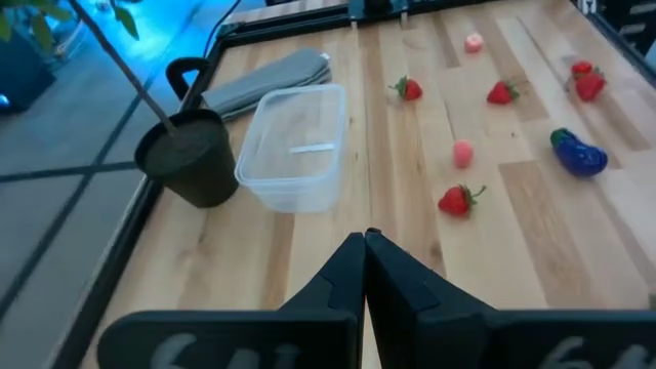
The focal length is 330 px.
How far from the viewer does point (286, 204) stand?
414 mm

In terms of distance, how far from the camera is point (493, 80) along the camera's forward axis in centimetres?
52.7

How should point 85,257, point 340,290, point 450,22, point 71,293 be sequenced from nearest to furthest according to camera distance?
point 340,290 → point 450,22 → point 71,293 → point 85,257

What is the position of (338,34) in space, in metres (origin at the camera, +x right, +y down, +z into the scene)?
(0.016, -0.334, 0.720)

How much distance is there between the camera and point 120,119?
2.335 m

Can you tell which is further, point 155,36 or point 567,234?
point 155,36

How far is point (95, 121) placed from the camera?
2391 mm

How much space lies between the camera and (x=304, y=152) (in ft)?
1.660

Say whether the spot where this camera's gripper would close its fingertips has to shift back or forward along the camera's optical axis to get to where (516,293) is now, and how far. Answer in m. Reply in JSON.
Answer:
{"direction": "forward", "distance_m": 0.214}

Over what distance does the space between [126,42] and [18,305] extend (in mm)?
2683

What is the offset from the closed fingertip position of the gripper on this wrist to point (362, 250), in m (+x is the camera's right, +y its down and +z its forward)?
(-0.002, -0.002, -0.020)

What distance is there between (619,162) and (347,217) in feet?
1.087

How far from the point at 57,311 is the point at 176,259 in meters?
1.480

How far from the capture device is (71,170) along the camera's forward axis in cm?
206.8

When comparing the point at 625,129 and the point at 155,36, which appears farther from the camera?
the point at 155,36

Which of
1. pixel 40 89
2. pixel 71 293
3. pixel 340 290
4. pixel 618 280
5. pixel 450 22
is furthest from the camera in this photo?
pixel 40 89

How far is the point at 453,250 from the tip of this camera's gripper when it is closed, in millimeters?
288

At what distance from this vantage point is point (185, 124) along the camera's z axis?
46.6 cm

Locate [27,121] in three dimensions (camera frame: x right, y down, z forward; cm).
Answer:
(-238.9, -52.1, 258.1)

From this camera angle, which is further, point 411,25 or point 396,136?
point 411,25

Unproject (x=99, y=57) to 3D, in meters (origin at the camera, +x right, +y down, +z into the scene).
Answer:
(-2.200, -1.235, 3.122)

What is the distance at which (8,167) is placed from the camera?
2222 mm

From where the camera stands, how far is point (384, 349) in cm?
8.0

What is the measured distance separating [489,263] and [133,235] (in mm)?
454

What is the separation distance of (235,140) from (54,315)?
148.6 centimetres

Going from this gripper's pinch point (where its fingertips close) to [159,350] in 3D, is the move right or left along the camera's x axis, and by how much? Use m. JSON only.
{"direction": "left", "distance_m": 0.029}

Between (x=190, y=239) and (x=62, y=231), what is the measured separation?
180.6 centimetres
